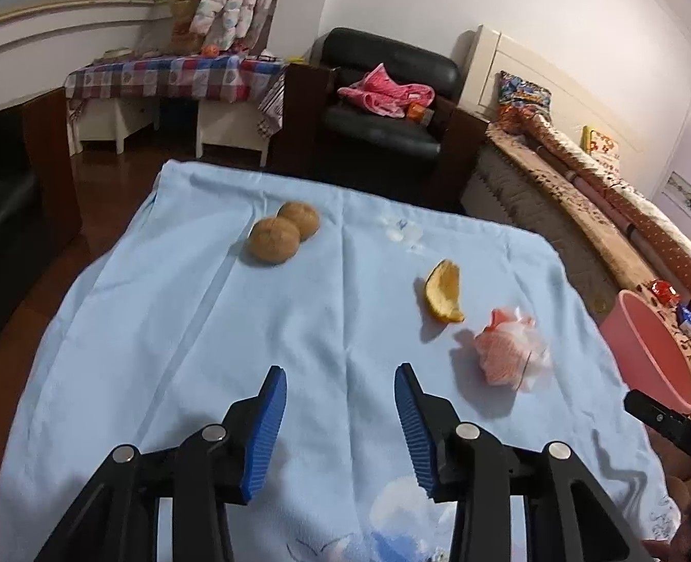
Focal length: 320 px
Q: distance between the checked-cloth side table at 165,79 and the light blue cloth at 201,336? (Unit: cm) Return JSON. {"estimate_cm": 153}
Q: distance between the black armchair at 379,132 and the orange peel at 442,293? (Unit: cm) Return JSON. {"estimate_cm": 119}
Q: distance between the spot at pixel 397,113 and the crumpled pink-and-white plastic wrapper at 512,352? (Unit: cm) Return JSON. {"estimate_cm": 146}
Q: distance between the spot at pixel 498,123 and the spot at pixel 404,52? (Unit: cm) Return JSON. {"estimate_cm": 66}
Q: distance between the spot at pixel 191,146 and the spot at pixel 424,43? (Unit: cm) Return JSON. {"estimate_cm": 151}
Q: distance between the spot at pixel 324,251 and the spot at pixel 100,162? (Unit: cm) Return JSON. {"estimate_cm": 176}
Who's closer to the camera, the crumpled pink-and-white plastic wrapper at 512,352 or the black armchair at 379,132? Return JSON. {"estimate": "crumpled pink-and-white plastic wrapper"}
